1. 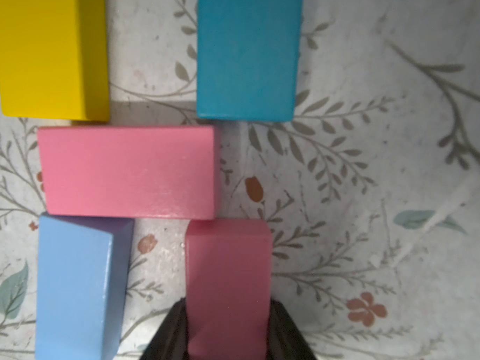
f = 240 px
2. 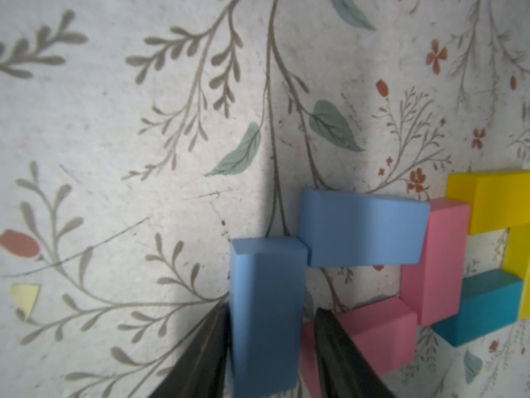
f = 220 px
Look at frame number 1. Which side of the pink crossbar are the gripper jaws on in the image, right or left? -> Right
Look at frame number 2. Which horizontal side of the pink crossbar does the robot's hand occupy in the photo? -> Left
